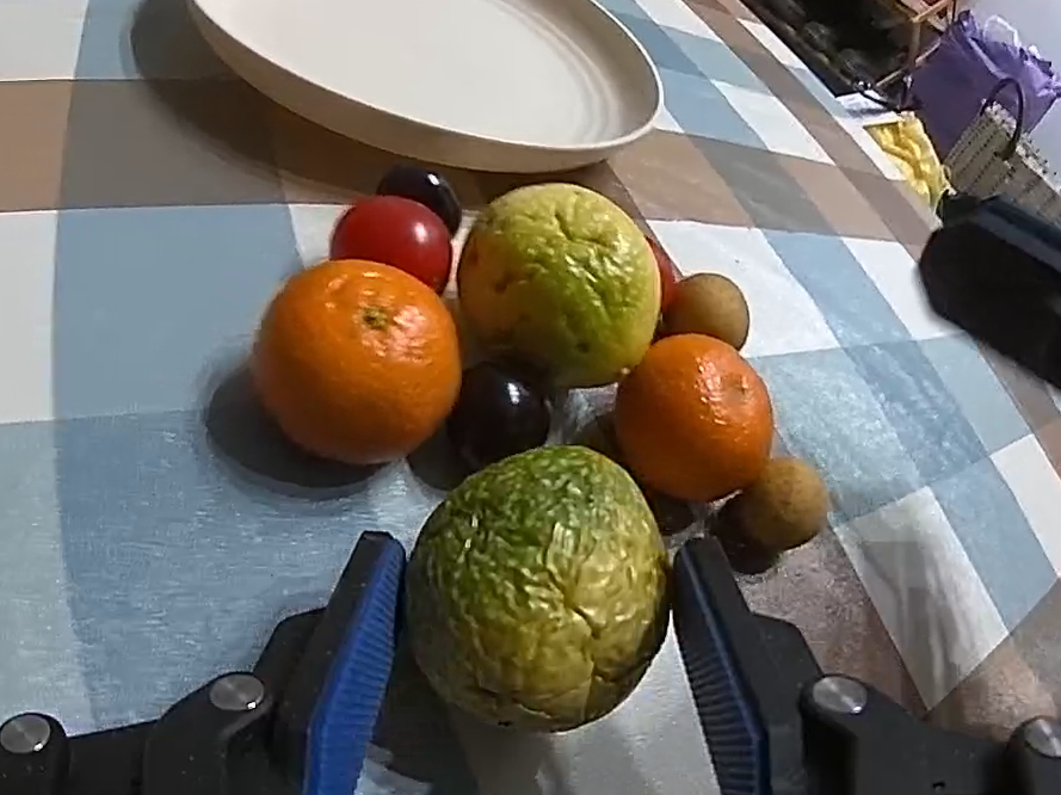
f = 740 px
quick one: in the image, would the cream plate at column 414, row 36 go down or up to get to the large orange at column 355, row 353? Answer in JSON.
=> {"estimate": "down"}
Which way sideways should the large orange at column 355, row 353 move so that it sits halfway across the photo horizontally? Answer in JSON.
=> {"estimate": "right"}
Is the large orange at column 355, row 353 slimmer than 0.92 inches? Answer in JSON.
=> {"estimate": false}
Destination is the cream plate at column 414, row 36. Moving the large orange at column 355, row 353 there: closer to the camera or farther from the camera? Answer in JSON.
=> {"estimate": "farther"}
